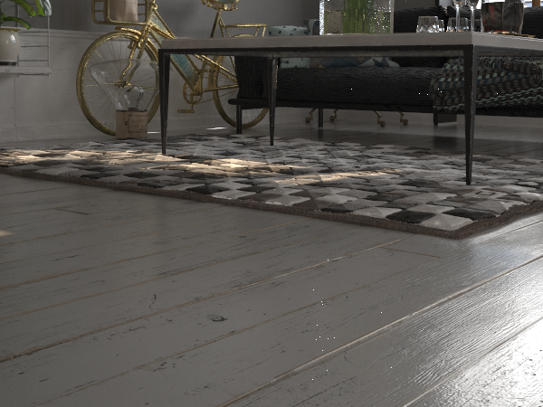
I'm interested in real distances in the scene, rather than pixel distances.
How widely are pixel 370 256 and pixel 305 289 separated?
0.94ft

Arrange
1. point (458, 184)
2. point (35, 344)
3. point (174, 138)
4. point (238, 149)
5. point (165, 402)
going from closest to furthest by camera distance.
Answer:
point (165, 402)
point (35, 344)
point (458, 184)
point (238, 149)
point (174, 138)

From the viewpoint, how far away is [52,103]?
14.7 ft

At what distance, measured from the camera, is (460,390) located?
95 cm

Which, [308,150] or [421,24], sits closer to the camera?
[421,24]

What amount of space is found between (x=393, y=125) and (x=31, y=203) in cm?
386

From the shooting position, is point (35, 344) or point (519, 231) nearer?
point (35, 344)

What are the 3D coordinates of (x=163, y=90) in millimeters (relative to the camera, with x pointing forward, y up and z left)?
(3367, 472, 451)

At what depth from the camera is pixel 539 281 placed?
56.0 inches

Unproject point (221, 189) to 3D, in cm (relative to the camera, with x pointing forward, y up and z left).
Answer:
(240, 4, 15)

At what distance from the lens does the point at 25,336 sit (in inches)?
45.7

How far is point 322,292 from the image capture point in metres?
1.37

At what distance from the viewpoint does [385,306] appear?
4.19 feet

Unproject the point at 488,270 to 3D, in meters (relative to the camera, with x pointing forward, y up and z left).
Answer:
(1.49, -0.13, -0.40)

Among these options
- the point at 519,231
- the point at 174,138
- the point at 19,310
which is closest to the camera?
the point at 19,310

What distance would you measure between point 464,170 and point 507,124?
9.89ft

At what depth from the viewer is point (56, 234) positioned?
73.6 inches

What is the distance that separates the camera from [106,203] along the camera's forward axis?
231 centimetres

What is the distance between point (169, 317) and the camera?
4.08 feet

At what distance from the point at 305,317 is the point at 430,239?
2.13ft

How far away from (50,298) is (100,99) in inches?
138

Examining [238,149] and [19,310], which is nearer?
[19,310]

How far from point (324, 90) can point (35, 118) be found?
5.12ft
